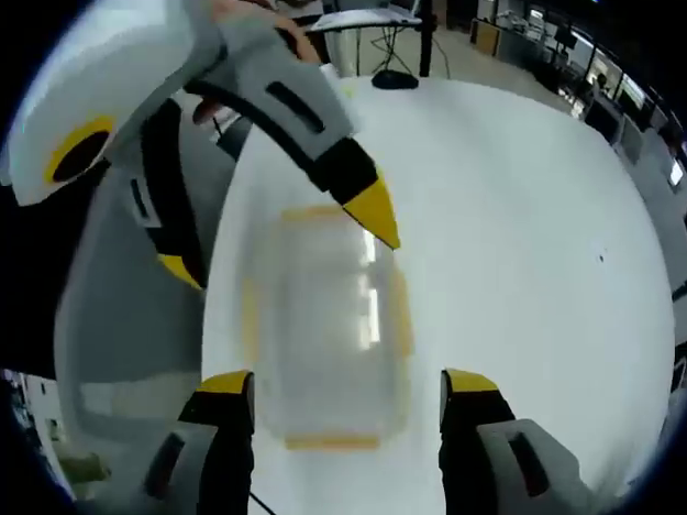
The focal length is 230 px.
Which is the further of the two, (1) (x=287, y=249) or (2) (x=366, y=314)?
(1) (x=287, y=249)

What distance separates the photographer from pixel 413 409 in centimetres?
17.8

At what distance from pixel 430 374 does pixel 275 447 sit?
0.176 m

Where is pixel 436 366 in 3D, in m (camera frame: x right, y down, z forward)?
(0.089, 0.104, 0.192)

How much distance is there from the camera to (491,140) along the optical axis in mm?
307

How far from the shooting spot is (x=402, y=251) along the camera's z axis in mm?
243

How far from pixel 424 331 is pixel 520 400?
0.477 ft

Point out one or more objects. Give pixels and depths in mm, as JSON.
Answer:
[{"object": "container", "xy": [324, 322], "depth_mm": 222}, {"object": "broad white tabletop", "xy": [517, 236], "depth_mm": 234}]

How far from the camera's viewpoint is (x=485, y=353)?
0.188 metres

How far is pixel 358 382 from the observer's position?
0.196 metres

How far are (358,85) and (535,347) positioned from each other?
561 millimetres

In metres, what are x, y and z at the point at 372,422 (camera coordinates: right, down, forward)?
(0.027, 0.154, 0.178)

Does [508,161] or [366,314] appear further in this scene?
[508,161]

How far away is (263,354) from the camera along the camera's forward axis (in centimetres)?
21.5

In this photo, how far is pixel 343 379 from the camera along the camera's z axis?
0.650 ft

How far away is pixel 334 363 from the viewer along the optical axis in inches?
8.08

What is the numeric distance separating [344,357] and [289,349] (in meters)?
0.055

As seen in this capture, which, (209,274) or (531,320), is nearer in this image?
(531,320)
